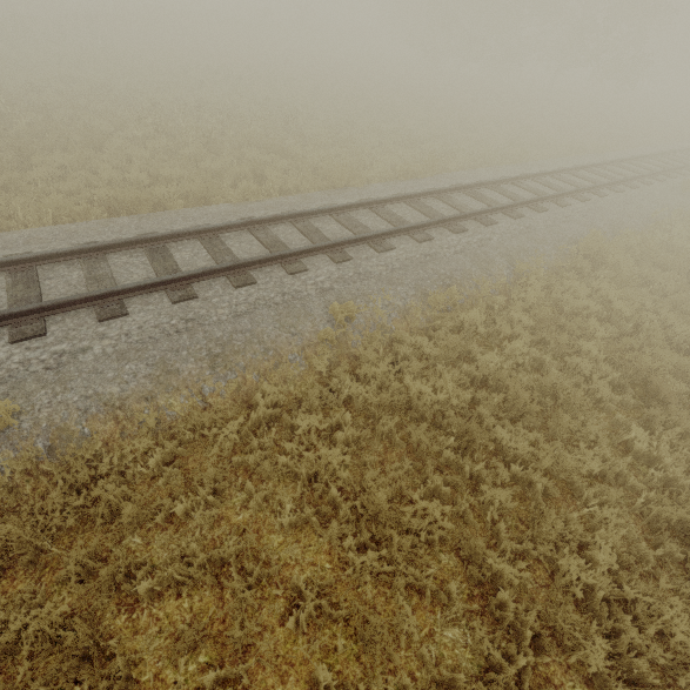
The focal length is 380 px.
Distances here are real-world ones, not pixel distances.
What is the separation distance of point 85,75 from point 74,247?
1883 centimetres

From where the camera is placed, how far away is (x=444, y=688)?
3.65m

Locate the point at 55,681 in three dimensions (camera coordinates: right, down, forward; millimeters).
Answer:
(-2583, 3001, 3354)

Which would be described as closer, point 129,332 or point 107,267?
point 129,332

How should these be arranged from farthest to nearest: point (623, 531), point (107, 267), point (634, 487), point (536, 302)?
point (536, 302), point (107, 267), point (634, 487), point (623, 531)

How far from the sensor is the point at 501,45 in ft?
109

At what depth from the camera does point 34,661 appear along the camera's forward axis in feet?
10.6

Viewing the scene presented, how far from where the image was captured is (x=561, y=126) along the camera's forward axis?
22.5m

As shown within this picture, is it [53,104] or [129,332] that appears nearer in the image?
[129,332]

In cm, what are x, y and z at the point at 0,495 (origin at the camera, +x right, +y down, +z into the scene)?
(-381, 166, 413)

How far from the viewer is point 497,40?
32661mm

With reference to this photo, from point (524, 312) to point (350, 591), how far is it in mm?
6057

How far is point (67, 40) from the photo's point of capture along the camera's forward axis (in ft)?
87.9

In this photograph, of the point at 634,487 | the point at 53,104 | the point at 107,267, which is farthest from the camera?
the point at 53,104

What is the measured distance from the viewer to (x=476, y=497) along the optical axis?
508 centimetres

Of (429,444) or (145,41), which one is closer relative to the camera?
(429,444)

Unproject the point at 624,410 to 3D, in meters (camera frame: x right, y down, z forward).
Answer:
(4.90, 1.15, 6.64)

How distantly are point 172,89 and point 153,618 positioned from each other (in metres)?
21.5

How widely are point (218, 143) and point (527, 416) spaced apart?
1335cm

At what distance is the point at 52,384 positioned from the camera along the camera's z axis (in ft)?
16.3

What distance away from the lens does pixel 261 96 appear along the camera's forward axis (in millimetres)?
19635

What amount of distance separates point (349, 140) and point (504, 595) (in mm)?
15348
